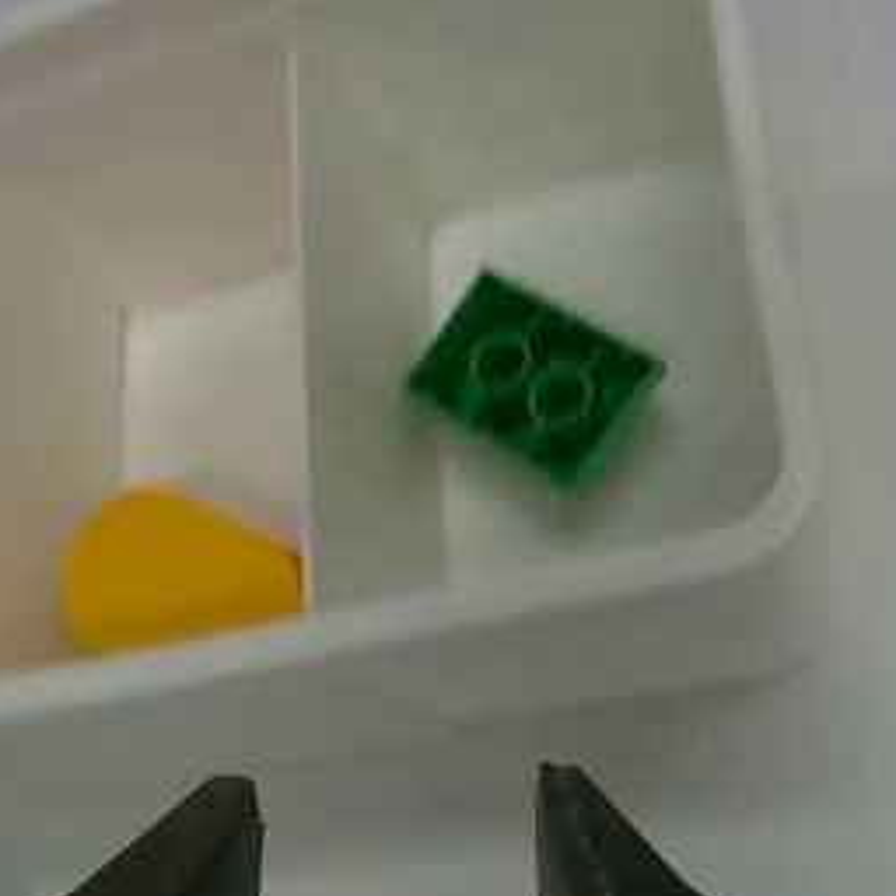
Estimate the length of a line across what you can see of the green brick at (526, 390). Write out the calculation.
Real size ≈ 3.0 cm
Edge pixels: (494, 445), (572, 316)
Size in pixels = √((572 − 494)² + (445 − 316)²) = 151 px
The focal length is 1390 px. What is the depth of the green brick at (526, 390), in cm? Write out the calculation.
Distance from the camera = focal length × real size ÷ size in pixels = 1390 × 3.0 ÷ 151 = 27.6 cm
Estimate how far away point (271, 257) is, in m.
0.337
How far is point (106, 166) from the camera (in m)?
0.304
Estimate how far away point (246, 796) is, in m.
0.138
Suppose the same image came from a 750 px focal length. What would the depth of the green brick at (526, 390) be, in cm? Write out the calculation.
Distance from the camera = focal length × real size ÷ size in pixels = 750 × 3.0 ÷ 151 = 14.9 cm
